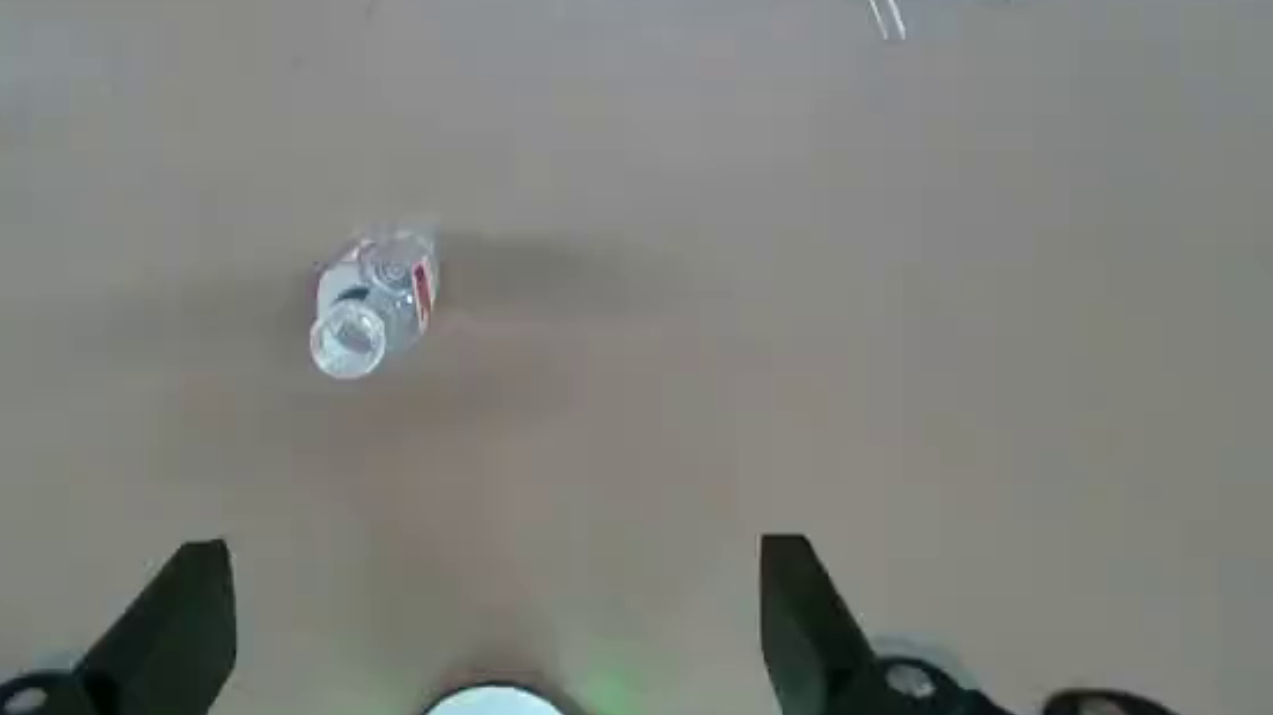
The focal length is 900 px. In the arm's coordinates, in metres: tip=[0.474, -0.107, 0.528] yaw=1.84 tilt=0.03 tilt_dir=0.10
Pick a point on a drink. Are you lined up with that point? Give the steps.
Drink: pixel (366, 306)
Going straight down, the gripper lands at: (548, 196)
Offset right in the image ≈ -0.101 m
Offset up in the image ≈ -0.042 m
Image right, in the arm's axes = (cos(yaw), sin(yaw)) = (cos(1.84), sin(1.84)) = (-0.266, 0.964)
Image up, in the arm's axes = (-sin(yaw), cos(yaw)) = (-0.964, -0.266)
Move = offset right × image right + offset up × image up = -0.101 × (-0.266, 0.964) + (-0.042) × (-0.964, -0.266) = (0.067, -0.086) m
Goal = tip + move = (0.474, -0.107) + (0.067, -0.086) = (0.541, -0.193) m
Distance to move = √(0.067² + (-0.086)²) = 0.109 m
Lined up (within 0.02 m)? 0.109 ≥ 0.02, so no
